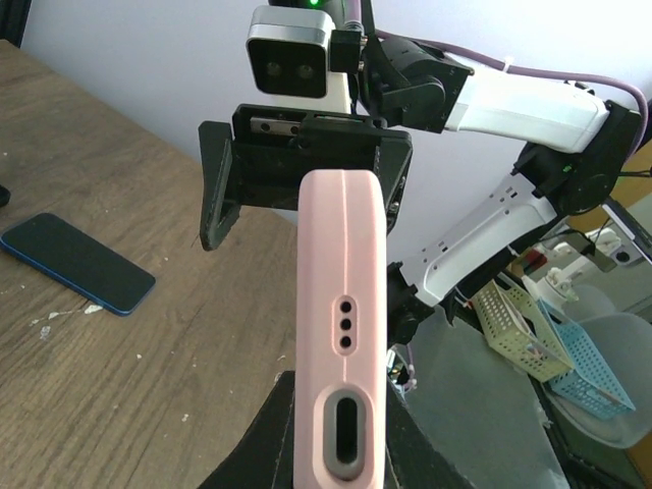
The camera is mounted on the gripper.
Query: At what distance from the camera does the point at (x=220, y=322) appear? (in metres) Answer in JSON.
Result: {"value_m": 0.501}
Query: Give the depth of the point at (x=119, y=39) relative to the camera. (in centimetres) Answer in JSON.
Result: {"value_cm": 71.7}
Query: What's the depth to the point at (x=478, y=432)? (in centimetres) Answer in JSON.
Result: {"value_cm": 65.2}
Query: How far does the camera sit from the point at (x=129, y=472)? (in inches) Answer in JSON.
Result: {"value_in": 12.7}
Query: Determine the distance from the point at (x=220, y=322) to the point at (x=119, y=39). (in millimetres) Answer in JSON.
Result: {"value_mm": 574}
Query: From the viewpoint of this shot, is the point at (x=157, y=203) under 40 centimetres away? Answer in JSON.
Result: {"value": false}
